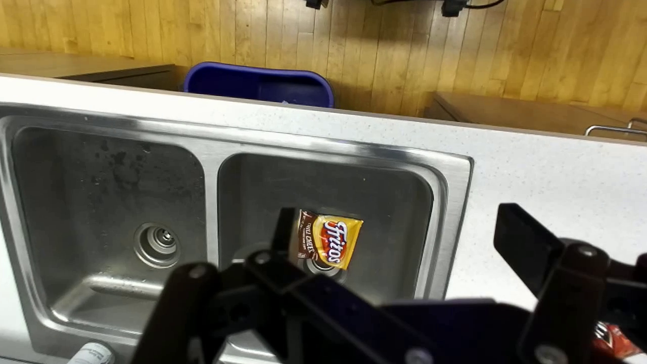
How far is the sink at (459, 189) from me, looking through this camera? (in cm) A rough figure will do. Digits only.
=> 57
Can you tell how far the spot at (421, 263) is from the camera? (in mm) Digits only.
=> 627
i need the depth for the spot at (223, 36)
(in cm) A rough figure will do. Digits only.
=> 138
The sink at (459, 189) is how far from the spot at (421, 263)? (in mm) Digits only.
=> 147
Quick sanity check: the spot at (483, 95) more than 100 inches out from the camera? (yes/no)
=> No
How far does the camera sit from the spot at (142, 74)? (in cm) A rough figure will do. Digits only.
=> 120
